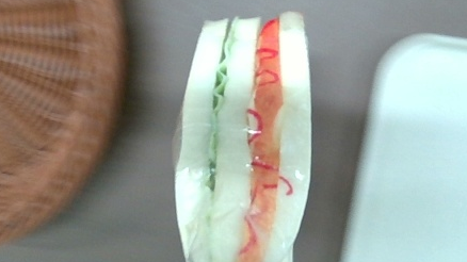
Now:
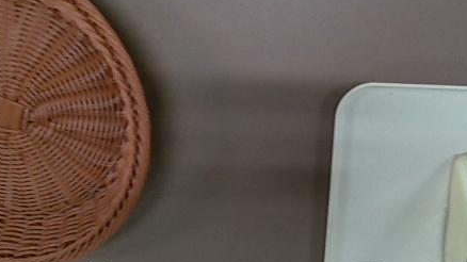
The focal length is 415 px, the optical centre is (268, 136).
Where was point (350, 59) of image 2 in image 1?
[404, 4]
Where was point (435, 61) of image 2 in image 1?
out of view
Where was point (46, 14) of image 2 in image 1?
out of view
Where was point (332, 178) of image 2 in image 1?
[360, 167]
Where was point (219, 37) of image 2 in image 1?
out of view
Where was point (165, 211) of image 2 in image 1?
[130, 192]
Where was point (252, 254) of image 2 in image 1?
hidden
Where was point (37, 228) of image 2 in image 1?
out of view
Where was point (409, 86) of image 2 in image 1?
out of view
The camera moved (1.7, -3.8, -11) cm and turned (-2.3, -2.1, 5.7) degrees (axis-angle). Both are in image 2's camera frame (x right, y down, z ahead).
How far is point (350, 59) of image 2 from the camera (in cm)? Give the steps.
Match in image 1: (404, 4)
Lens distortion: small
Without the rotation = (404, 4) rotated by (2.3, 2.1, -5.7) degrees = (408, -30)
Disparity in y = -30 - 59 = -89 px
Pixels from centre = -30 - 136 = -166 px
Depth = (focal length * move down - pixels from centre * move ahead) / disparity = (415 * (-3.8) - (-166) * (-11)) / (-89) = (-1577 - 1826) / (-89) = -3403 / (-89) = 38.2 cm
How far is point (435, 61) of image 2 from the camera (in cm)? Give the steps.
Match in image 1: out of view, so can't triangulate
Depth ~ 38.0 cm
